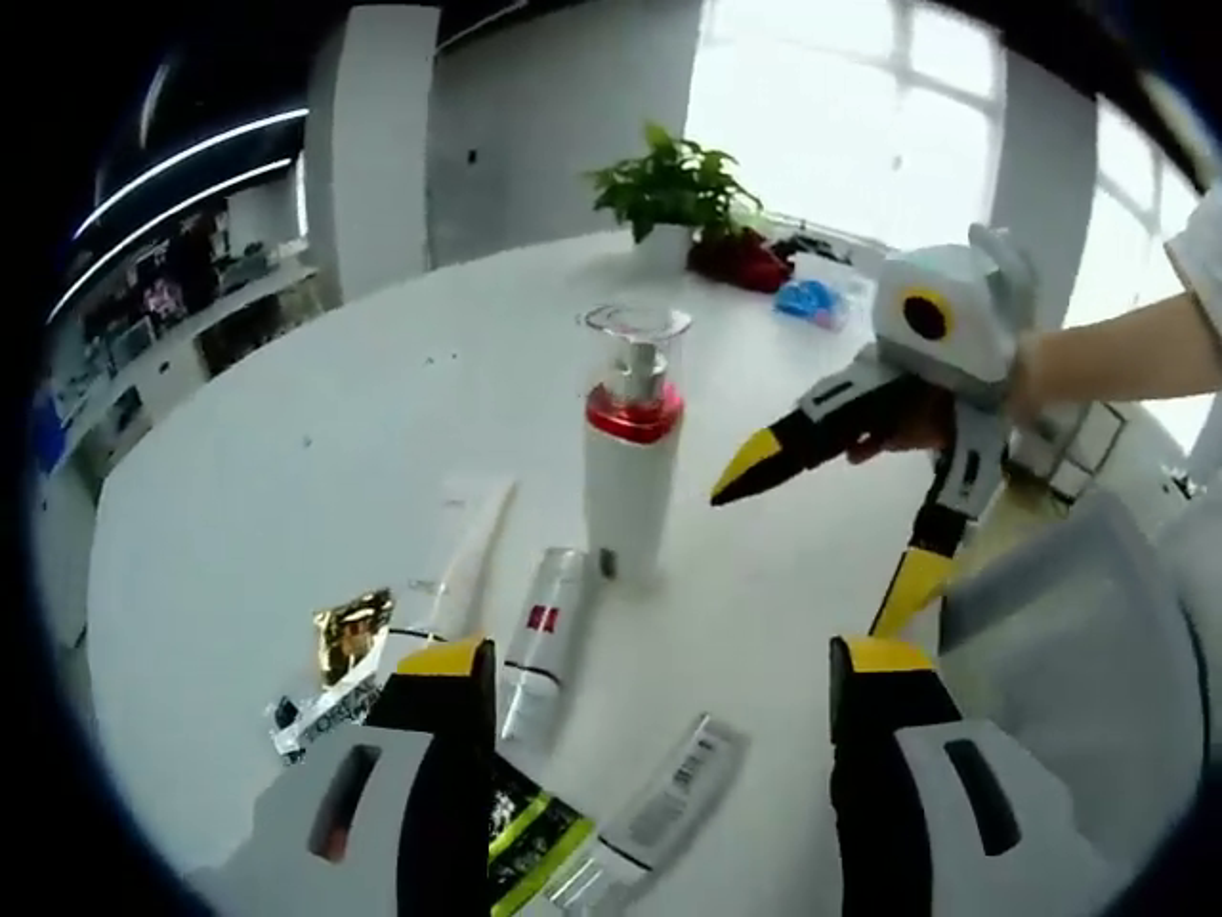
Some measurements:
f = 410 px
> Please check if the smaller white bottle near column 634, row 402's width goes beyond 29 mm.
yes
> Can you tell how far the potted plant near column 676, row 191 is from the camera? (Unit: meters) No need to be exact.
0.69 m
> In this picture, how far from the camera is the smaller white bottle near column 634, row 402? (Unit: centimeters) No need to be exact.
16 cm
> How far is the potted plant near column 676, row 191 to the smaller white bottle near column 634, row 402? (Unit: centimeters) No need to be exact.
77 cm
